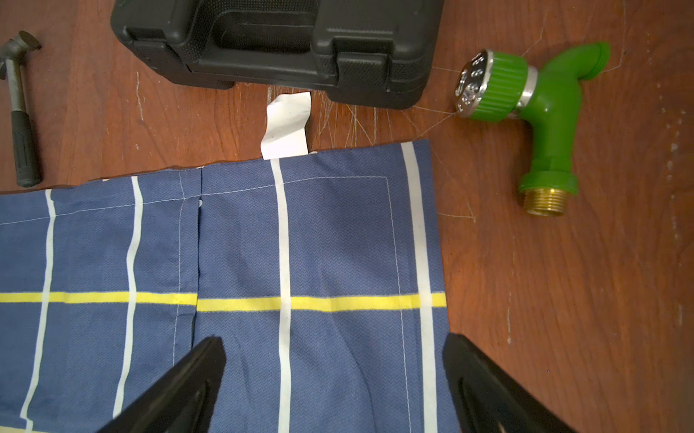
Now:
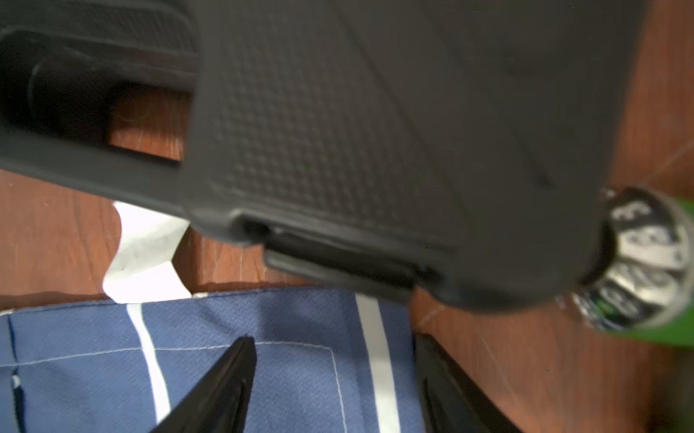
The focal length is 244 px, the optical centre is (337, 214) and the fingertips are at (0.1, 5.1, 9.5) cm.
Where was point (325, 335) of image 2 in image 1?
[383, 170]
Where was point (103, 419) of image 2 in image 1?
[246, 228]
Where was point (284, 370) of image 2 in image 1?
[358, 192]
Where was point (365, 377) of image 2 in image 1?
[405, 191]
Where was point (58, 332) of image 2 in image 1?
[226, 177]
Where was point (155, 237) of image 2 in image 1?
[290, 117]
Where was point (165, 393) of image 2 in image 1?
[287, 209]
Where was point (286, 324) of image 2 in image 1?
[361, 167]
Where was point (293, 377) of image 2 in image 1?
[363, 196]
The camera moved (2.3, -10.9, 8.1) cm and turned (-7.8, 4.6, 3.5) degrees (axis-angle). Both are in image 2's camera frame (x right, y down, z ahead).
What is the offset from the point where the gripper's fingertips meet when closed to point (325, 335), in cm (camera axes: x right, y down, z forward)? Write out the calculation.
Same point in image 1: (383, 170)
Lens distortion: small
Corrected for the turn = (383, 170) rotated by (7.8, -4.6, -3.5) degrees = (360, 133)
Shift in y = 133 - 335 = -202 px
Pixels from centre = 133 - 214 = -81 px
Depth = (focal length * move down - pixels from centre * move ahead) / shift = (244 * (-10.9) - (-81) * 8.1) / (-202) = (-2659.6 - (-656.1)) / (-202) = -2003.5 / (-202) = 9.9 cm
Right of the camera ≈ -0.5 cm
Down from the camera ≈ 4.6 cm
Offset = (right, down, depth) - fingertips = (-0.5, 4.6, 9.9) - (0.1, 5.1, 9.5) = (-0.6, -0.5, 0.4) cm
Between the fingers? maybe
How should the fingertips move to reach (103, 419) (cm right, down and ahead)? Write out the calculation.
Same point in image 1: (246, 228)
Lens distortion: small
Corrected for the turn = (246, 228) rotated by (7.8, -4.6, -3.5) degrees = (223, 201)
Shift in y = 201 - 419 = -218 px
Pixels from centre = 201 - 214 = -13 px
Depth = (focal length * move down - pixels from centre * move ahead) / shift = (244 * (-10.9) - (-13) * 8.1) / (-218) = (-2659.6 - (-105.3)) / (-218) = -2554.3 / (-218) = 11.7 cm
Right of the camera ≈ -11.3 cm
Down from the camera ≈ 9.3 cm
Offset = (right, down, depth) - fingertips = (-11.3, 9.3, 11.7) - (0.1, 5.1, 9.5) = (-11.4, 4.2, 2.2) cm
Between the fingers? no
